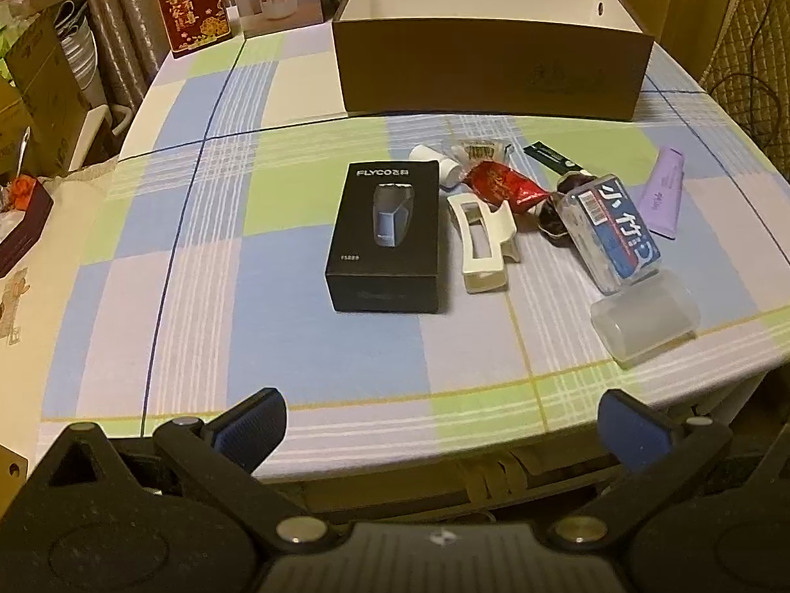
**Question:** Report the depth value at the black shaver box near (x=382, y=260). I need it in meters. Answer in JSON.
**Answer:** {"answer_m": 0.330}

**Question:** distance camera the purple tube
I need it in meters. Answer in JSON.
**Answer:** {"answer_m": 0.413}

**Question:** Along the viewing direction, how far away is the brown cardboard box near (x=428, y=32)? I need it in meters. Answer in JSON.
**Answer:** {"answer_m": 0.432}

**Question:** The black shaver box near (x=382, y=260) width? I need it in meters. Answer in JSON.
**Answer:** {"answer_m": 0.078}

